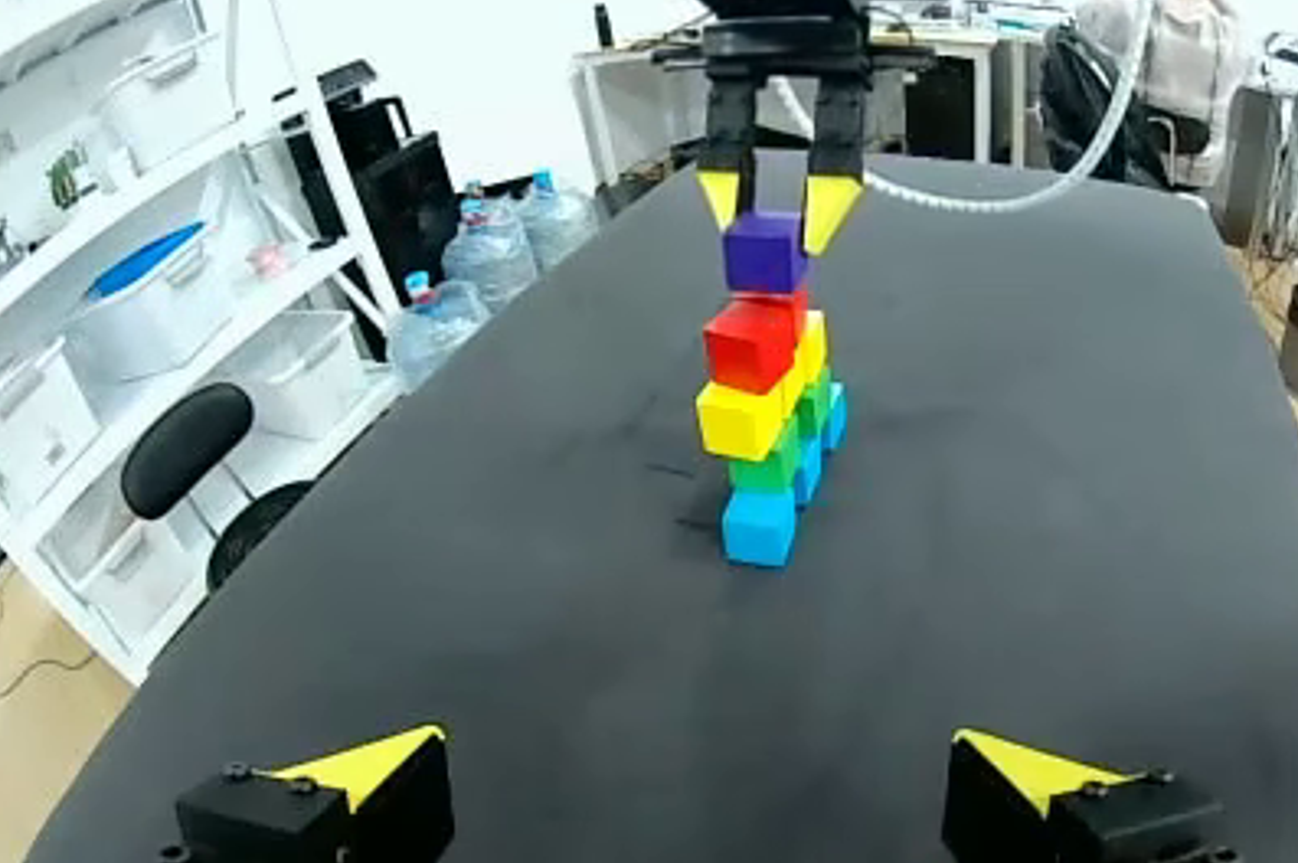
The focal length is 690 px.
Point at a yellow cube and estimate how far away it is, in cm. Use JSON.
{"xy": [740, 423], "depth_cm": 31.4}
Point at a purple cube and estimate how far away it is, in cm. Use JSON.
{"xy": [763, 246], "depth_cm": 28.6}
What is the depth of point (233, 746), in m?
0.310
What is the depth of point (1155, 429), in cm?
38.0
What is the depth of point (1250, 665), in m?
0.252
